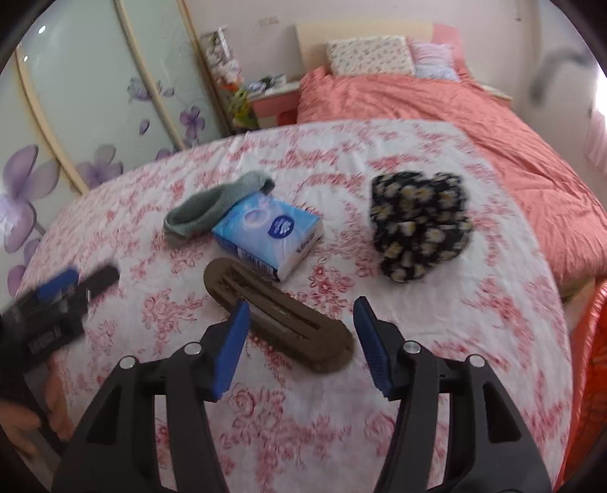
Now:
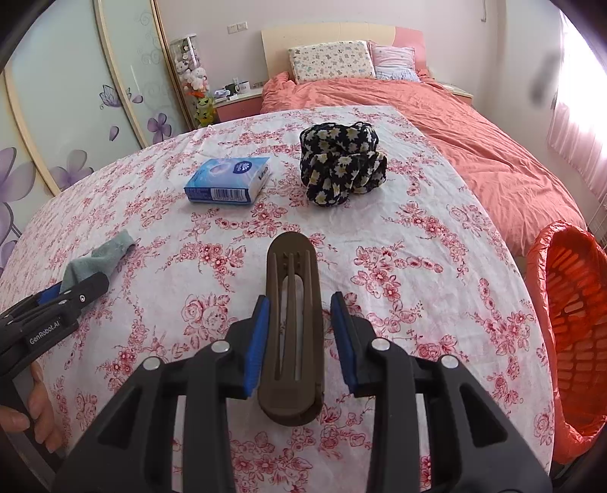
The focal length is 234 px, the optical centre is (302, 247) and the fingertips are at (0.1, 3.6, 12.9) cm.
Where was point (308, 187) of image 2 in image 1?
[383, 258]
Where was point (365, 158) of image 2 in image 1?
[457, 233]
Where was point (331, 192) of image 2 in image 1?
[412, 271]
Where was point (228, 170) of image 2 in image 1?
[264, 225]
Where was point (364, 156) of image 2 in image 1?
[456, 230]
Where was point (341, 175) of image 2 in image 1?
[429, 254]
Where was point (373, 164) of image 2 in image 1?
[462, 238]
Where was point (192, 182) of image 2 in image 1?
[222, 227]
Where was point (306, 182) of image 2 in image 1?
[380, 248]
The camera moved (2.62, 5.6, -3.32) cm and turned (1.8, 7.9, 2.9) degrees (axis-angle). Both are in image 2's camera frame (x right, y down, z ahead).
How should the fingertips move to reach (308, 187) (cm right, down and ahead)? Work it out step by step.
Same point in image 1: (383, 258)
Lens distortion: small
With the camera's turn undone = (383, 258) rotated by (-1.8, -7.9, -2.9) degrees = (349, 262)
Parallax in y = 262 - 187 = 75 px
Pixels from centre = 262 - 247 = 15 px
Depth = (focal length · move down - pixels from centre · move ahead) / parallax = (234 · 5.6 - 15 · (-3.32)) / 75 = (1310.4 - (-49.8)) / 75 = 1360.2 / 75 = 18.1 cm
Right of the camera ≈ 0.5 cm
Down from the camera ≈ -4.8 cm
From the fingertips = (right, down, depth) - fingertips = (0.5, -4.8, 18.1) - (0.1, 3.6, 12.9) = (0.4, -8.4, 5.2) cm
Between the fingers? no
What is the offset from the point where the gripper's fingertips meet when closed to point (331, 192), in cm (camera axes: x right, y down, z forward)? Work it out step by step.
Same point in image 1: (412, 271)
Lens distortion: small
With the camera's turn undone = (412, 271) rotated by (-1.8, -7.9, -2.9) degrees = (376, 272)
Parallax in y = 272 - 192 = 80 px
Pixels from centre = 272 - 247 = 25 px
Depth = (focal length · move down - pixels from centre · move ahead) / parallax = (234 · 5.6 - 25 · (-3.32)) / 80 = (1310.4 - (-83)) / 80 = 1393.4 / 80 = 17.4 cm
Right of the camera ≈ 2.3 cm
Down from the camera ≈ -4.3 cm
From the fingertips = (right, down, depth) - fingertips = (2.3, -4.3, 17.4) - (0.1, 3.6, 12.9) = (2.2, -7.9, 4.5) cm
Between the fingers? no
